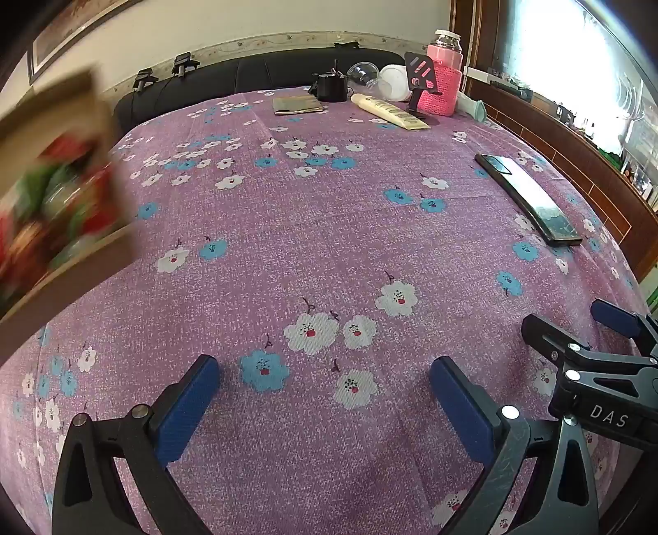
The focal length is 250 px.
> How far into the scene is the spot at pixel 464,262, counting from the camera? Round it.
15 cm.
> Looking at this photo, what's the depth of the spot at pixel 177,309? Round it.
13 cm.
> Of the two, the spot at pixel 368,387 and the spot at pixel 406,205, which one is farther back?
The spot at pixel 406,205.
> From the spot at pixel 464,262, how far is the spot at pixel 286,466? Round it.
16 cm.
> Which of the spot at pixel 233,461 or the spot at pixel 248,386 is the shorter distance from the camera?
The spot at pixel 233,461.
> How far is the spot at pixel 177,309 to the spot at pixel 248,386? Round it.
6 cm.
